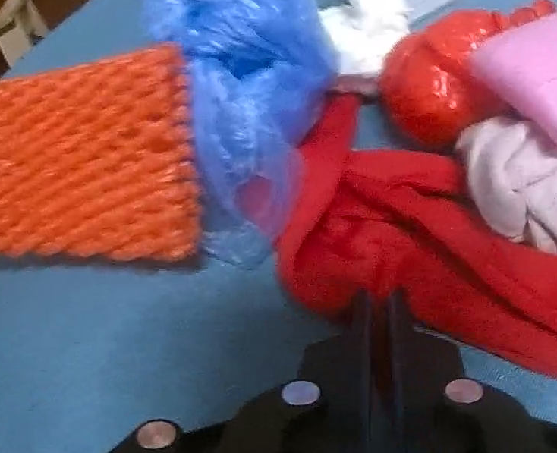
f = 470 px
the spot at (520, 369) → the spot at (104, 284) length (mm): 149
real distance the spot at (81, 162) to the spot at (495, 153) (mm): 127
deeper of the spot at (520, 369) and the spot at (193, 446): spot at (520, 369)
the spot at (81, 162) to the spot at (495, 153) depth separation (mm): 31
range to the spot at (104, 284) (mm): 175
